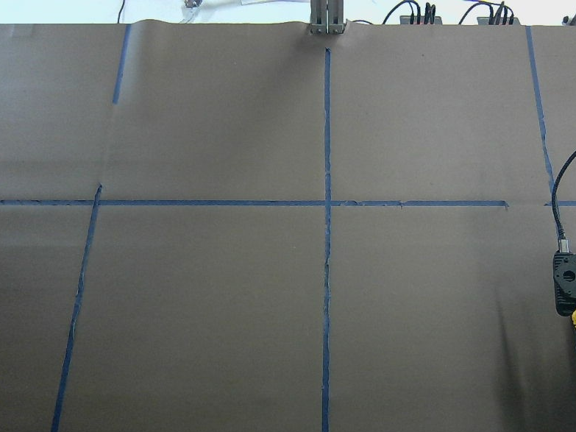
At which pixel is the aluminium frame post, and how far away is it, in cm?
(327, 16), 99.1 cm
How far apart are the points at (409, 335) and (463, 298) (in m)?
0.108
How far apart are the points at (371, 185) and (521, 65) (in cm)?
40.4
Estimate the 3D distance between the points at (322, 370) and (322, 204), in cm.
28.8
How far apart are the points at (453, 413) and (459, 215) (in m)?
0.335
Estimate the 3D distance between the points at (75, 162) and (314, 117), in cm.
44.0
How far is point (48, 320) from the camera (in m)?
0.822
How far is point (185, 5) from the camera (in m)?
1.191
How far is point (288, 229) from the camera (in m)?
0.882
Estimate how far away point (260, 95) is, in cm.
97.7
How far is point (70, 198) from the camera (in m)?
0.897
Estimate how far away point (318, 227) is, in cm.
88.4
